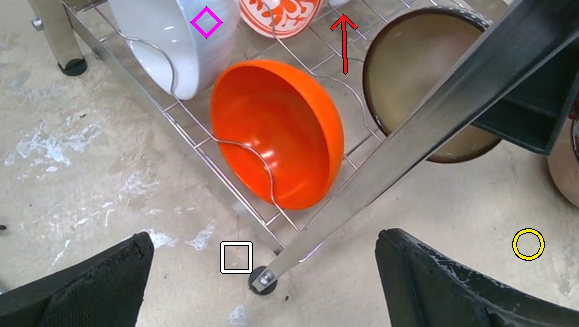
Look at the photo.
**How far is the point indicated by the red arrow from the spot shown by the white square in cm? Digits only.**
30.6

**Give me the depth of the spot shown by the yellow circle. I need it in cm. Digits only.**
40.1

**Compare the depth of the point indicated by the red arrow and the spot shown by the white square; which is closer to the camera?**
spot shown by the white square

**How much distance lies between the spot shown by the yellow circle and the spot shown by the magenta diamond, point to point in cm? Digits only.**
37.6

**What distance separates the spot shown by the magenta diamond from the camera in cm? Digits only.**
25.6

